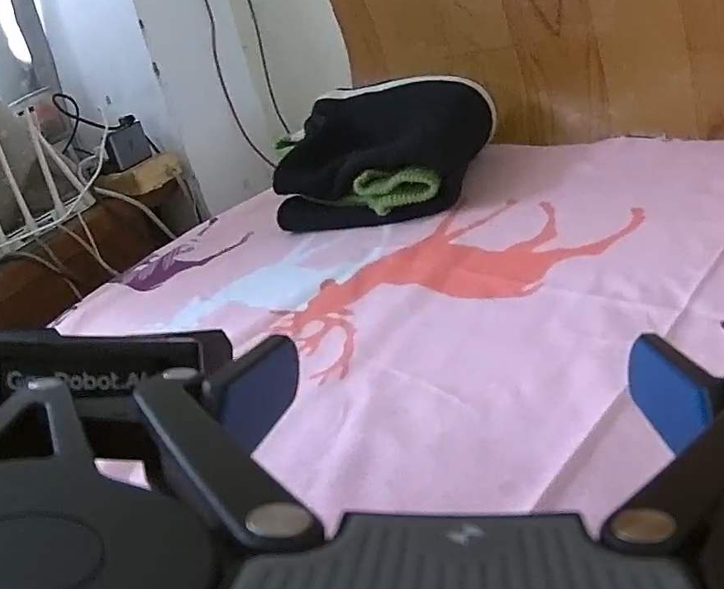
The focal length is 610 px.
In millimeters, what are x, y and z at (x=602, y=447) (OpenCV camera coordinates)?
(88, 60, 215)

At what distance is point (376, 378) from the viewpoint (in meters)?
0.311

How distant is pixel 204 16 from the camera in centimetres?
77.0

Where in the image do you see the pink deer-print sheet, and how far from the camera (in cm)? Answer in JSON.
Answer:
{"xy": [638, 262], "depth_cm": 31.6}

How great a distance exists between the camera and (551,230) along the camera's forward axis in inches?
15.31

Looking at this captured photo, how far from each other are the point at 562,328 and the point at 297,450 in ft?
0.461

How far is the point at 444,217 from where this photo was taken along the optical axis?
0.468 metres

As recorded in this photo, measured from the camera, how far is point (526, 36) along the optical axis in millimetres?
534

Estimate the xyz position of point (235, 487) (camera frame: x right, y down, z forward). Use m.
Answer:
(-0.015, 0.023, 0.069)

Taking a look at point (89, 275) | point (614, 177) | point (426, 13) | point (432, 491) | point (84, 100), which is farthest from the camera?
point (84, 100)

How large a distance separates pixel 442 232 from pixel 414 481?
9.45 inches

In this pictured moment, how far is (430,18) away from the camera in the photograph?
1.954ft

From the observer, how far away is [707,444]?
0.069 m

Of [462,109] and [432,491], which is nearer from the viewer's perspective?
[432,491]

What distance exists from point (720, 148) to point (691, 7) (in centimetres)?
12.2

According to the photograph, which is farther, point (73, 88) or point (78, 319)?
point (73, 88)

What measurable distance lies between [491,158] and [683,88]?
7.55 inches

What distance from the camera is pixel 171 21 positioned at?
74.2 cm
